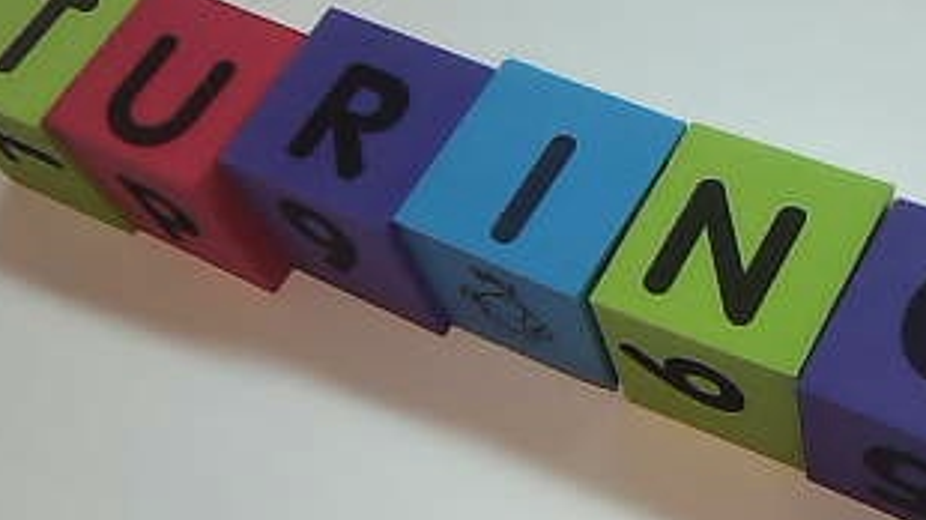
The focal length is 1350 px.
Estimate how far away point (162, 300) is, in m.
0.377
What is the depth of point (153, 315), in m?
0.375
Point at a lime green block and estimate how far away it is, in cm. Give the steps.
Position in the image: (730, 270)
Edges: (684, 419), (775, 146)
Size in pixels = √((775 - 684)² + (419 - 146)²) = 288 px
True size ≈ 6.7 cm
Distance = focal length × true size / size in pixels = 1350 × 6.7 / 288 = 31.4 cm
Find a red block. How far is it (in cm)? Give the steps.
Position in the image: (192, 61)
Edges: (150, 228), (255, 16)
Size in pixels = √((255 - 150)² + (228 - 16)²) = 237 px
True size ≈ 6.4 cm
Distance = focal length × true size / size in pixels = 1350 × 6.4 / 237 = 36.5 cm
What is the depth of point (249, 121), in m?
0.331
